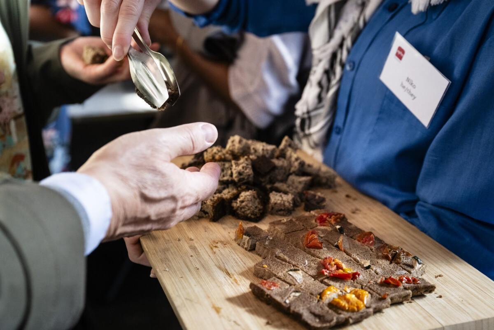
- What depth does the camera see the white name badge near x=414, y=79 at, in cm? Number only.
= 80.2
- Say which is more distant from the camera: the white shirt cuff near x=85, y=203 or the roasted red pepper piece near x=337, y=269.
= roasted red pepper piece
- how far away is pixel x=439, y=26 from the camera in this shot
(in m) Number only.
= 0.785
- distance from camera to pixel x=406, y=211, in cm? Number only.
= 83.9
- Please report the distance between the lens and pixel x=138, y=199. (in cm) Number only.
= 63.3
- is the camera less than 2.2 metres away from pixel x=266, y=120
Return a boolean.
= true
